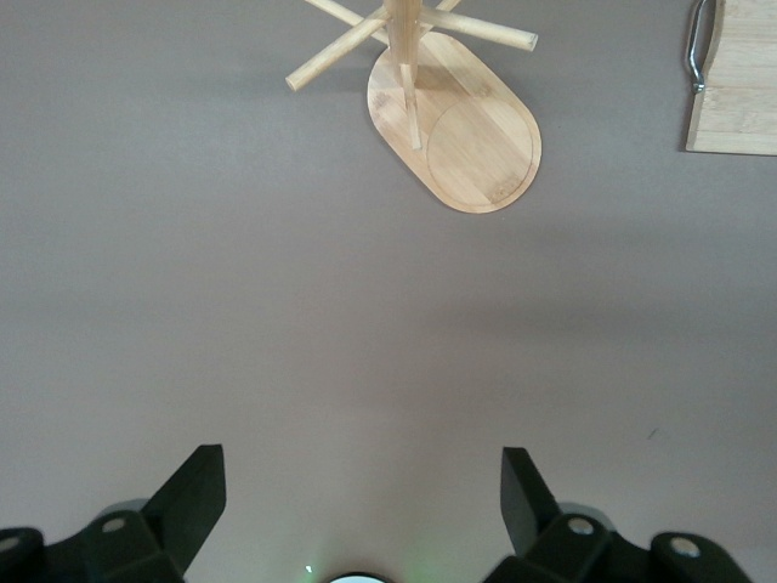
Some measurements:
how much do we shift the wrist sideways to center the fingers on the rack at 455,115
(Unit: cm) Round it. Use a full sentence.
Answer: Relative to the jaws, the side-to-side position of the rack at 455,115 is 8 cm right.
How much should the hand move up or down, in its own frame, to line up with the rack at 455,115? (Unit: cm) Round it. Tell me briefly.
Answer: It's 23 cm up.
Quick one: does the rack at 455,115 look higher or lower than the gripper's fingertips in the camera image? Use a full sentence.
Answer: The rack at 455,115 is higher in the camera image.
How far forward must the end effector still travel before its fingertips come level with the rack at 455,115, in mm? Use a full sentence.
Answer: Moving straight along its axis, the tool tip reaches the level of the rack at 455,115 after 378 mm.
